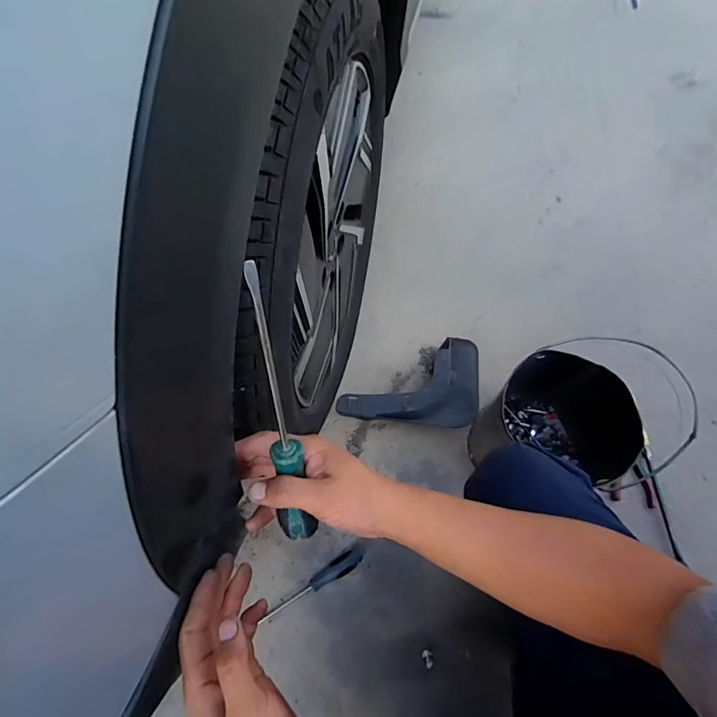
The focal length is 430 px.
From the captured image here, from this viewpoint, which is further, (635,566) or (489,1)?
(489,1)

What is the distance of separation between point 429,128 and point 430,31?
51.2 cm

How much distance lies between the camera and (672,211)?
1243mm

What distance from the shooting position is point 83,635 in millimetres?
443

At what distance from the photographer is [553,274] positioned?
1.066 meters

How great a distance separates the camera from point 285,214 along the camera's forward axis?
369 millimetres

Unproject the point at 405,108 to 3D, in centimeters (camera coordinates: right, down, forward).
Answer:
(14.8, -78.5, 138.0)

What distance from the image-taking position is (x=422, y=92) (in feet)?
4.694

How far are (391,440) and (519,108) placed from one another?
1204 mm

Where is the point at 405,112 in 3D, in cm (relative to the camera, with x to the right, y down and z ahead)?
(14.8, -77.6, 138.0)

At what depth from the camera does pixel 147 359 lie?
18.2 cm

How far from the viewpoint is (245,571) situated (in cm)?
37.4

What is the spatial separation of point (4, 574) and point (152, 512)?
0.298m

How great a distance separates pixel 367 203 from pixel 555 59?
1252 millimetres

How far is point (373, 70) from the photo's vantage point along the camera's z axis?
64.1 cm

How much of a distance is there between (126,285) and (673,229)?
1489 mm

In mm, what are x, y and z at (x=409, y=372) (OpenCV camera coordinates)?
(114, 32, 972)

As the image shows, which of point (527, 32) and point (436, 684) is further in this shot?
point (527, 32)

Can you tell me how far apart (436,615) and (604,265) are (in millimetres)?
1088

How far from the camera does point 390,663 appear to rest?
28.82 inches

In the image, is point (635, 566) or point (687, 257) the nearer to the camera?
point (635, 566)

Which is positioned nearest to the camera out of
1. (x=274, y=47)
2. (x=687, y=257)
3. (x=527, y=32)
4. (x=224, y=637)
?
(x=274, y=47)

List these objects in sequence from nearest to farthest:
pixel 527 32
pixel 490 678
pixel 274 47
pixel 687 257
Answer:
pixel 274 47
pixel 490 678
pixel 687 257
pixel 527 32
